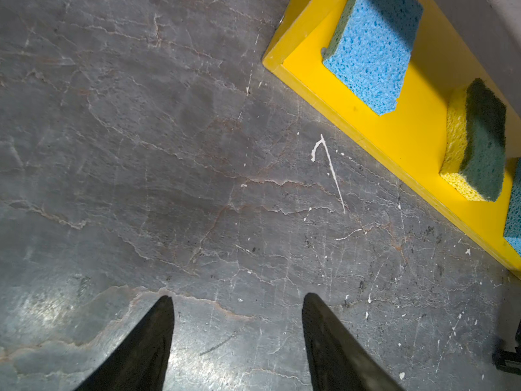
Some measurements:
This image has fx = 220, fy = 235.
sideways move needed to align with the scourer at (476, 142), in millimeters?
248 mm right
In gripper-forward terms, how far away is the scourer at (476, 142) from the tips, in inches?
6.1 in
